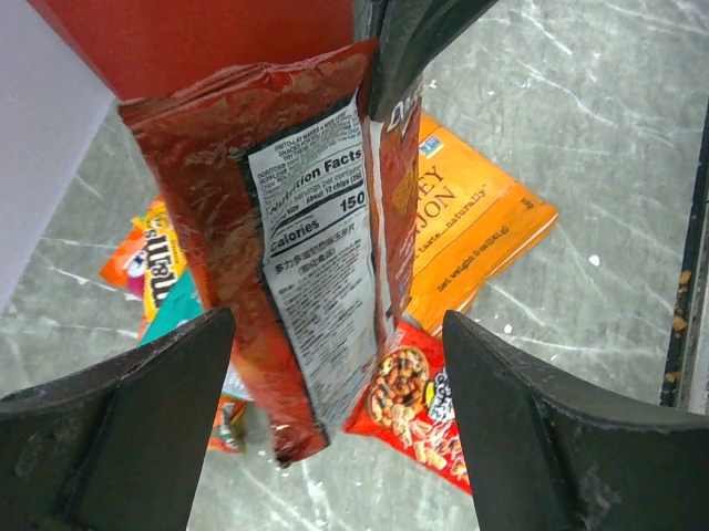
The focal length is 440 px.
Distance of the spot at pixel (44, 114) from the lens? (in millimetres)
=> approx. 524 mm
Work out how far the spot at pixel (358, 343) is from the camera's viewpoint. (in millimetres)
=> approx. 217 mm
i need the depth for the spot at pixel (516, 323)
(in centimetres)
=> approx. 40.7 cm
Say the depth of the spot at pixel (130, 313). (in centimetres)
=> approx. 49.0 cm
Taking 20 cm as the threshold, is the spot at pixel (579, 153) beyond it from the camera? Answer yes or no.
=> yes
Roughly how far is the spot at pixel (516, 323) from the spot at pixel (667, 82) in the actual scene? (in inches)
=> approx. 12.1 in
